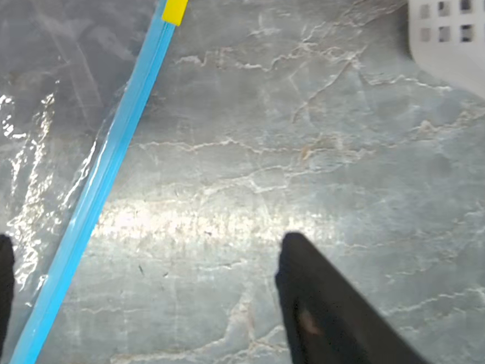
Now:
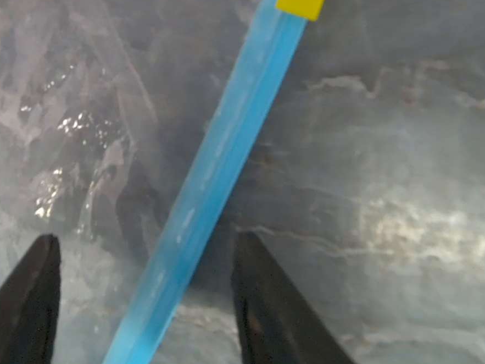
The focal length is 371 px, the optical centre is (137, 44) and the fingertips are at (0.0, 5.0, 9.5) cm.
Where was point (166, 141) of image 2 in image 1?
[100, 98]
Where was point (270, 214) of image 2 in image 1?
[157, 133]
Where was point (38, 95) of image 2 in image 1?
[9, 75]
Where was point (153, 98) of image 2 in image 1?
[93, 73]
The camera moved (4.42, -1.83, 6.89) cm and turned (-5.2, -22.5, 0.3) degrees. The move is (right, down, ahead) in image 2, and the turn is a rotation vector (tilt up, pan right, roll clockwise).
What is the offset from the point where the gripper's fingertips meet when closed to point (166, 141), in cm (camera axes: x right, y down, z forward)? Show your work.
Same point in image 1: (100, 98)
Lens distortion: small
Corrected for the turn = (100, 98) rotated by (5.2, 22.5, -0.3) degrees = (249, 65)
Disparity in x = 249 - 166 = 83 px
Pixels from centre = 249 - 137 = 112 px
Depth = (focal length * move right - pixels from centre * move ahead) / disparity = (371 * 4.42 - 112 * 6.89) / 83 = (1639.82 - 771.68) / 83 = 868.14 / 83 = 10.5 cm
Right of the camera = (x - centre x) * depth / focal length = (166 - 137) * 10.5 / 371 = 0.8 cm
Down from the camera = (y - centre y) * depth / focal length = (141 - 44) * 10.5 / 371 = 2.7 cm
Offset = (right, down, depth) - fingertips = (0.8, 2.7, 10.5) - (0.0, 5.0, 9.5) = (0.8, -2.3, 1.0) cm
Between the fingers? no
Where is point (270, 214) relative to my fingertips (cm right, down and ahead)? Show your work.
Same point in image 1: (157, 133)
Lens distortion: small
Corrected for the turn = (157, 133) rotated by (5.2, 22.5, -0.3) degrees = (313, 105)
Disparity in y = 105 - 214 = -109 px
Pixels from centre = 105 - 44 = 61 px
Depth = (focal length * move down - pixels from centre * move ahead) / disparity = (371 * (-1.83) - 61 * 6.89) / (-109) = (-678.93 - 420.29) / (-109) = -1099.22 / (-109) = 10.1 cm
Right of the camera ~ 3.6 cm
Down from the camera ~ 4.3 cm
Offset = (right, down, depth) - fingertips = (3.6, 4.3, 10.1) - (0.0, 5.0, 9.5) = (3.6, -0.7, 0.6) cm
Between the fingers? maybe
